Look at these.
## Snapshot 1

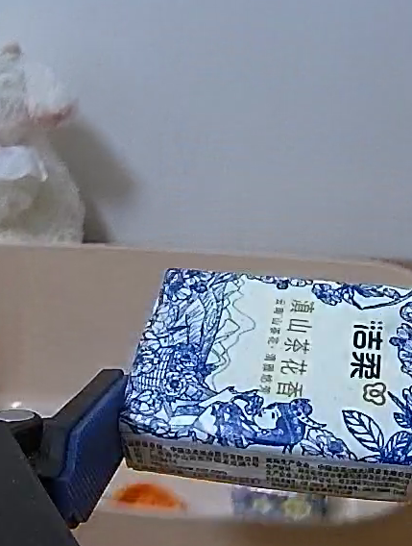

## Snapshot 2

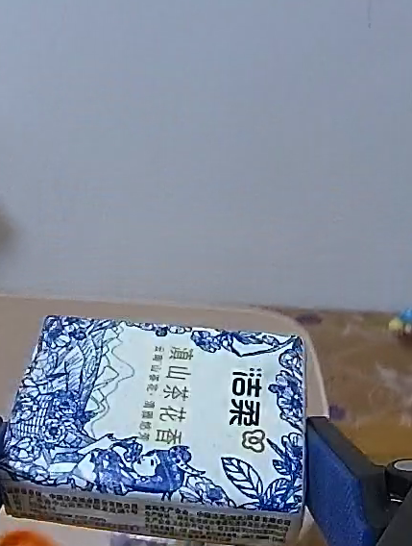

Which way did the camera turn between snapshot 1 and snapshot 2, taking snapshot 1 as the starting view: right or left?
right
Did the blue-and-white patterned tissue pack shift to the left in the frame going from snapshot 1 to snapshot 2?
yes
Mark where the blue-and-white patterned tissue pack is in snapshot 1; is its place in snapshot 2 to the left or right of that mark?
left
